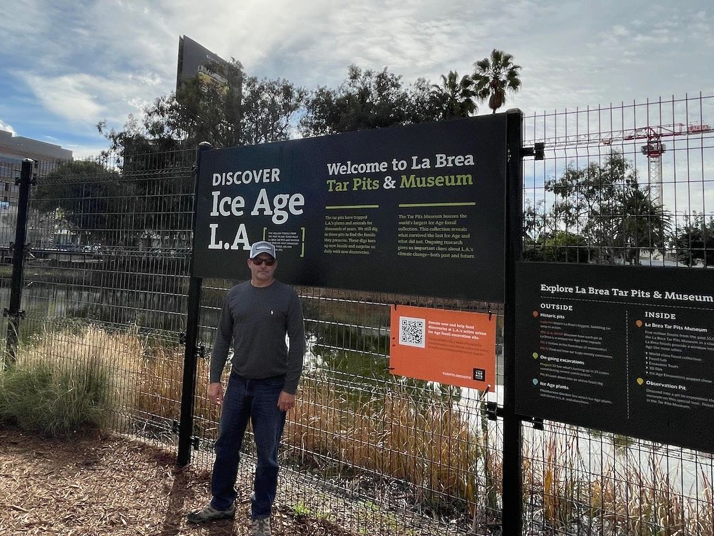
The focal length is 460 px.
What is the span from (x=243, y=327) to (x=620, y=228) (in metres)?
2.51

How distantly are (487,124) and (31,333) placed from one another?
5902 mm

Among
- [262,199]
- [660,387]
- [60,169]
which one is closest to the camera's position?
[660,387]

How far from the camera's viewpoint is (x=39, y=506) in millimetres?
3535

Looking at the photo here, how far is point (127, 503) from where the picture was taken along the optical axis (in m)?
3.64

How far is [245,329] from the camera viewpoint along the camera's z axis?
129 inches

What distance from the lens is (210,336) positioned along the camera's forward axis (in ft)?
14.7

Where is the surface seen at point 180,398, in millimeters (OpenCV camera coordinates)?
(-2034, 1496, 5270)

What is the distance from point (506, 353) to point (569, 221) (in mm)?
899

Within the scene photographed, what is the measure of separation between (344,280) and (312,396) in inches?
76.1

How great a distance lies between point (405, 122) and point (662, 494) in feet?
74.3

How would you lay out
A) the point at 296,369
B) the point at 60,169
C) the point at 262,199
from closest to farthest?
the point at 296,369
the point at 262,199
the point at 60,169

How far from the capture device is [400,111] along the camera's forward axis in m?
24.2

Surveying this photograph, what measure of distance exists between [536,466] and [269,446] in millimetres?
2454

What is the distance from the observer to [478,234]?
2971mm

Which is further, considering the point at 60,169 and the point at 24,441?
the point at 60,169

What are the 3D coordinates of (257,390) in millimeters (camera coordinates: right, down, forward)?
(-713, 876, 3285)

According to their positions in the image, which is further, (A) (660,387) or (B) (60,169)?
(B) (60,169)

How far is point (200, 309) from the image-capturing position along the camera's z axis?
4.38m

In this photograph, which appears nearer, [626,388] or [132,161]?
[626,388]

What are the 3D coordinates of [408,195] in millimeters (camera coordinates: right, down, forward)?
(368, -517, 3260)

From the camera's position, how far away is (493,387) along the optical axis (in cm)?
290

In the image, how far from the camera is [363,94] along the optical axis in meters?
24.9
